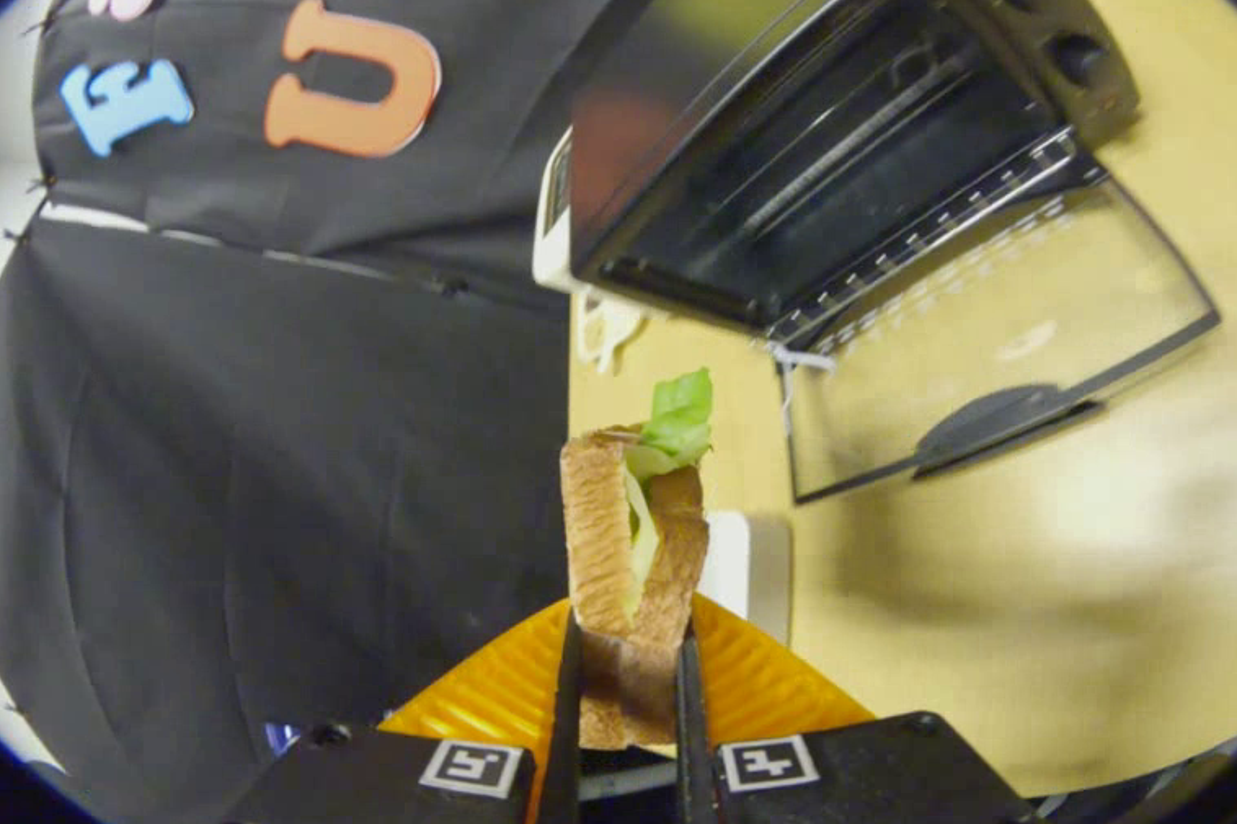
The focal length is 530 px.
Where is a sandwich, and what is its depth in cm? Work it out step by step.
Pixel: (617, 583)
Edges: (568, 558), (704, 558)
Span in the image = 704 - 568 = 136 px
True span ~ 3.2 cm
Depth = focal length * true span / span in the image = 530 * 3.2 / 136 = 12.5 cm
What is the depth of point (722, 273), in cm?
33.3
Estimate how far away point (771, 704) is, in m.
0.082
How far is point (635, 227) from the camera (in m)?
0.280
